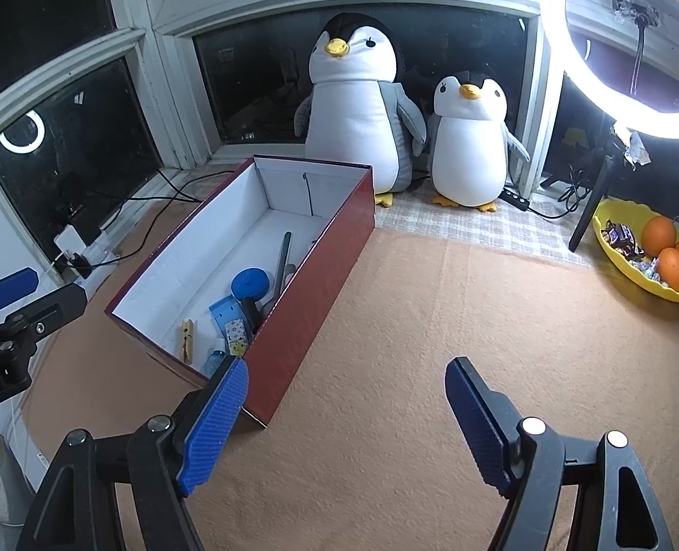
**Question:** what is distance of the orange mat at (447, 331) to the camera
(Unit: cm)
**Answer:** Close to 33.1 cm.

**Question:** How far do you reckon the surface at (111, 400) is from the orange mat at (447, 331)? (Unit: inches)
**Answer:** Close to 16.6 in.

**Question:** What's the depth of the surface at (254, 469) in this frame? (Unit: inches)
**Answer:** Roughly 9.9 in.

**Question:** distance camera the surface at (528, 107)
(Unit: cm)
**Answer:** The camera is 37.6 cm from the surface at (528, 107).

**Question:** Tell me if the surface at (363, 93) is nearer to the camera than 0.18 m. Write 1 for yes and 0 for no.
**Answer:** 0

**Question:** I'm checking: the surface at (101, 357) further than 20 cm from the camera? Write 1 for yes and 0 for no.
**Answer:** 1

